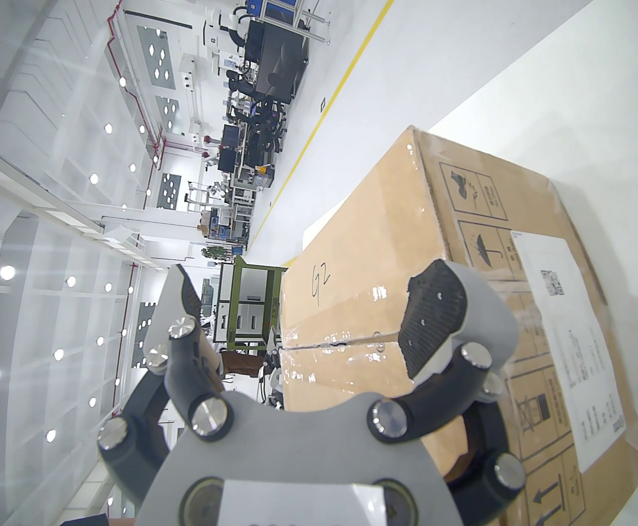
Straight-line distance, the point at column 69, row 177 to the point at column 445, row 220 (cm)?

Straight line: 604.8 cm.

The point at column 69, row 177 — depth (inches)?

Maybe 156.4 in.

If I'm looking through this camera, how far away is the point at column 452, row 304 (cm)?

It's 7.3 cm away.

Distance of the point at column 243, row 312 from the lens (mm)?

It's 1992 mm away.

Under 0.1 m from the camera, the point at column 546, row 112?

no

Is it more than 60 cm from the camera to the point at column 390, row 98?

yes

